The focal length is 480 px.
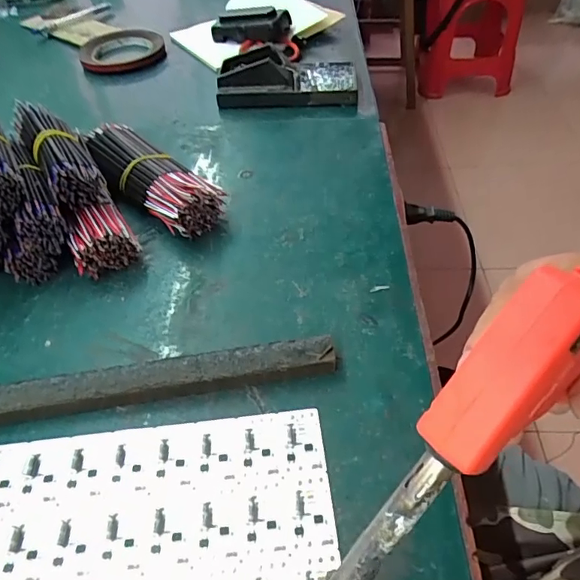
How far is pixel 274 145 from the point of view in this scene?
51.1 centimetres

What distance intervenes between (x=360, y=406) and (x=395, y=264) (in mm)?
127

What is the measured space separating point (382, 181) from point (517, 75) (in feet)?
7.127

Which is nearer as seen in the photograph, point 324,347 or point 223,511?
point 223,511

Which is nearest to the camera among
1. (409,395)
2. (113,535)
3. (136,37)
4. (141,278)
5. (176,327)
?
(113,535)

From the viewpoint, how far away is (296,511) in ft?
0.869

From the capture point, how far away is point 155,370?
1.023ft

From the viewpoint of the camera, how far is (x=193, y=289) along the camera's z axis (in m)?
0.380

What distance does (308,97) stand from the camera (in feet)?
1.821

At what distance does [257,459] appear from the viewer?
0.934 ft

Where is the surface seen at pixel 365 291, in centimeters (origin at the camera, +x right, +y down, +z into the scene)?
(5.7, 0.1, 36.6)

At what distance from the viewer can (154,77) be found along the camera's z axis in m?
0.655

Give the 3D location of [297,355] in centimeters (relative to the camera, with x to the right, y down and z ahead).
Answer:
(0.5, 4.3, 31.1)

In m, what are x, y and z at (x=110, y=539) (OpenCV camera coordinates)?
(-0.097, 0.135, 0.260)

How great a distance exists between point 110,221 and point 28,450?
0.178 meters

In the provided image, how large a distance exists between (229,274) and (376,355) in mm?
135

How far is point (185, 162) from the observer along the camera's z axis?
507mm

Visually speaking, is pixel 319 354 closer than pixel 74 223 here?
Yes

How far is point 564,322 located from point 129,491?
0.793 ft

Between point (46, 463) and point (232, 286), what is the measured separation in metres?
0.172

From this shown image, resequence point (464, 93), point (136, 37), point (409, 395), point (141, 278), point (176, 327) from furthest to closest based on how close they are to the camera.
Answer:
point (464, 93), point (136, 37), point (141, 278), point (176, 327), point (409, 395)

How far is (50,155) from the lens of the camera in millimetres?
383

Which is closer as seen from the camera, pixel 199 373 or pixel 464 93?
pixel 199 373
